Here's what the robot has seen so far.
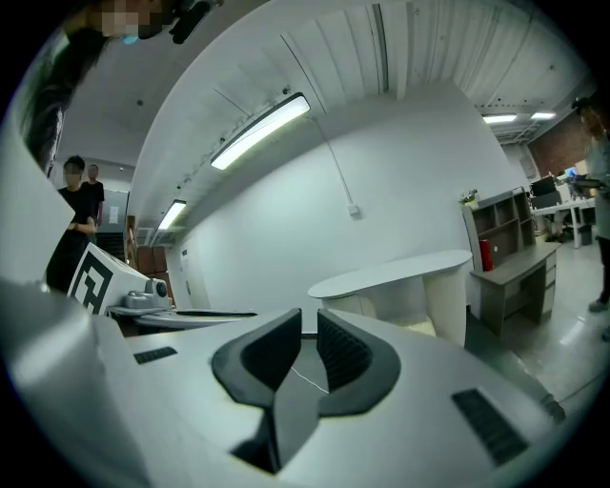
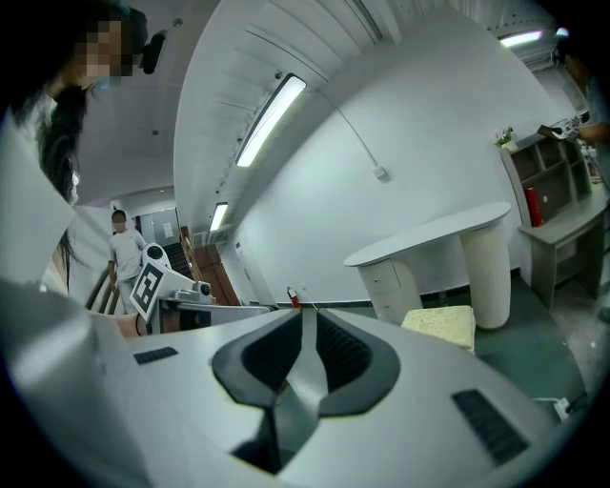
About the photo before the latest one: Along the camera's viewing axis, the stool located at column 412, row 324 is 0.7 metres out.
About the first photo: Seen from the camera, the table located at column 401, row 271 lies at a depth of 0.9 metres.
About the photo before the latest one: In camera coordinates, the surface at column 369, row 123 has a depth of 1.3 metres.
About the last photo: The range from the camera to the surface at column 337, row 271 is 1.7 metres.
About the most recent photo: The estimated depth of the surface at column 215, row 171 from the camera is 1.9 metres.
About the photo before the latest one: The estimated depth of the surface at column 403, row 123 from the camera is 1.1 metres.
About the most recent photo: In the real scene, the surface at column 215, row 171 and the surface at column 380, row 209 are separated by 2.4 metres, point to point.
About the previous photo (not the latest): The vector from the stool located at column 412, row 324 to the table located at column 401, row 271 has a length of 0.4 metres.
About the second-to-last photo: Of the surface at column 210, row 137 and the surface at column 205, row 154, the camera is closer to the surface at column 210, row 137.
